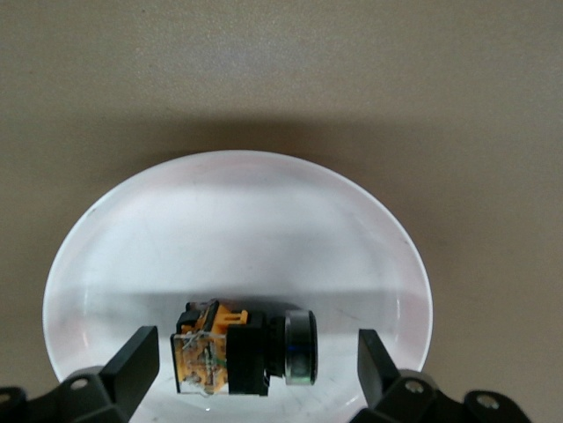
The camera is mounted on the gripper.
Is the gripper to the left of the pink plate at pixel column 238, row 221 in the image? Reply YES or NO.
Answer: NO.
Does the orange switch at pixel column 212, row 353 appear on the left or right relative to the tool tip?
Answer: left
